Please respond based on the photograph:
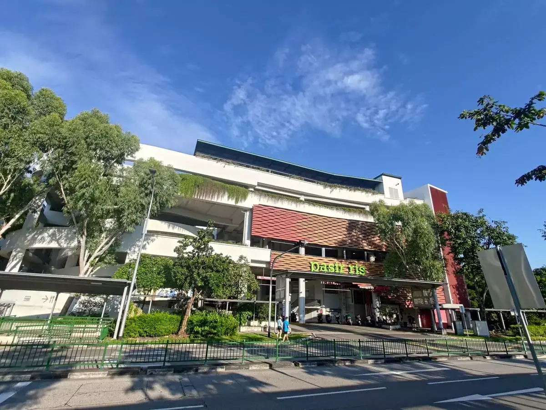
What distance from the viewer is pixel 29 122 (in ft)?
61.2

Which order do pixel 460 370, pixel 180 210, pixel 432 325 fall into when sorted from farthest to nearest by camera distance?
1. pixel 180 210
2. pixel 432 325
3. pixel 460 370

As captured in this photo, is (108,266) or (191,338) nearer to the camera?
(191,338)

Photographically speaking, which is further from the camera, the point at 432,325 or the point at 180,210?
the point at 180,210

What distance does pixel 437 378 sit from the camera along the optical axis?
33.3ft

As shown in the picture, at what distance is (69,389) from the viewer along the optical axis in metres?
7.73

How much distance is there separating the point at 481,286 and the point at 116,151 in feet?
137

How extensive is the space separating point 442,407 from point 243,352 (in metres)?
7.27

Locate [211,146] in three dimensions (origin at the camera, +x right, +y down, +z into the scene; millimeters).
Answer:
(-8247, -7760, 38469)

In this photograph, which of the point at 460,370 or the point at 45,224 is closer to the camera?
the point at 460,370

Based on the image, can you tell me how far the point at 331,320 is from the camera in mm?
33562

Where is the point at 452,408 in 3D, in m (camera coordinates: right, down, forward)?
(4.11, 4.65, 6.56)

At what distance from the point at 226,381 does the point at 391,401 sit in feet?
15.8

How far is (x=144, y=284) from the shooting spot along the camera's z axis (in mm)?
21594

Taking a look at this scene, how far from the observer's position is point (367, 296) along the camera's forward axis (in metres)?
35.6

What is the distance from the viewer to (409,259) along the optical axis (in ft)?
101

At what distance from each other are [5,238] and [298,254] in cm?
2854

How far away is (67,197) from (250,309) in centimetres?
1587

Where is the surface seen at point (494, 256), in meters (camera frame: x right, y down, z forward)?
(4.24, 0.99, 5.49)

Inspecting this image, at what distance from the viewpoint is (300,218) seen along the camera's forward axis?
109 feet

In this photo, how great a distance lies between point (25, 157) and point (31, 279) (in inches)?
308

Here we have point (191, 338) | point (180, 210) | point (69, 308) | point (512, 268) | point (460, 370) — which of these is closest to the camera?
point (512, 268)

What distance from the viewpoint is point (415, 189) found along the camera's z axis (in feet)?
143
